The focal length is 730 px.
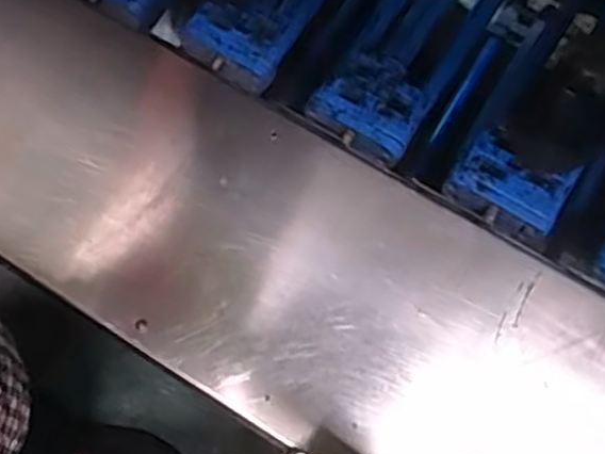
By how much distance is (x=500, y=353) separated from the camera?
556 millimetres

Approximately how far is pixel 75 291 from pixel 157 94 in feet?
0.595

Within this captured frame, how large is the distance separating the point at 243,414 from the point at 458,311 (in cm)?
18.3

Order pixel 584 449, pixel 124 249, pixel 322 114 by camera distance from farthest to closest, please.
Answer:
1. pixel 322 114
2. pixel 124 249
3. pixel 584 449

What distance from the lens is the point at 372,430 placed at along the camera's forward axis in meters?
0.534

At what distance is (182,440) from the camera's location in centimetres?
121.0

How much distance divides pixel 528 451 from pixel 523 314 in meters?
0.102

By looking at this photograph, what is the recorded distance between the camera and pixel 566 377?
1.808 feet

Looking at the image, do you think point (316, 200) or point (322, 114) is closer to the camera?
point (316, 200)

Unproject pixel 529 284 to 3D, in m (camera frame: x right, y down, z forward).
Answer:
(0.176, 0.045, 0.572)

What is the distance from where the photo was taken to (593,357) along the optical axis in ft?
1.817

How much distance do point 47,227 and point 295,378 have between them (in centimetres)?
23.9

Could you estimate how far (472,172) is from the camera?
630mm

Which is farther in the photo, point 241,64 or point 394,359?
point 241,64

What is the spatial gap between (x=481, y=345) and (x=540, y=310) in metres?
0.053

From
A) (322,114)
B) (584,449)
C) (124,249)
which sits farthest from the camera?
(322,114)

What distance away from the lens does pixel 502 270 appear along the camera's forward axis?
576 millimetres

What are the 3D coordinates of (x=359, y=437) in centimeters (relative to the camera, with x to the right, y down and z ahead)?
(4.2, 15.6, 53.2)

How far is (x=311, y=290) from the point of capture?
1.873 ft

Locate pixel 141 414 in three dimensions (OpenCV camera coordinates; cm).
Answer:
(-27.6, 32.0, 122.0)

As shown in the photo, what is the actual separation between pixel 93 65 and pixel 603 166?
0.545 m

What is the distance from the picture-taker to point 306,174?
0.596 m
